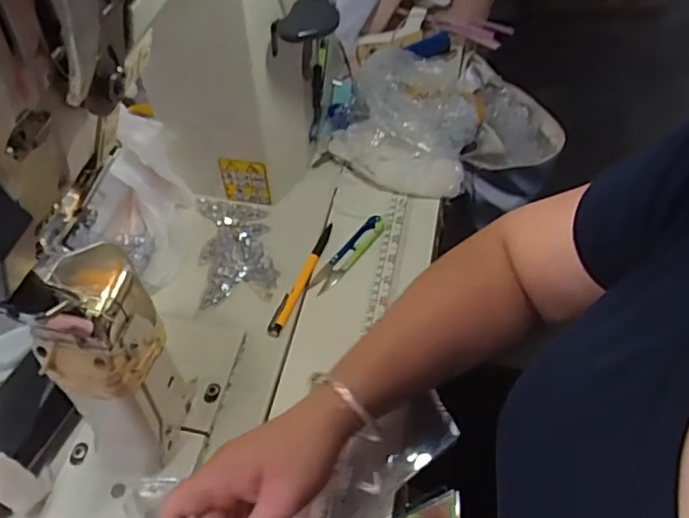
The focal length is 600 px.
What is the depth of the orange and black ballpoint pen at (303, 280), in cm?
58.5
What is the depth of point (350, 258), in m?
0.593
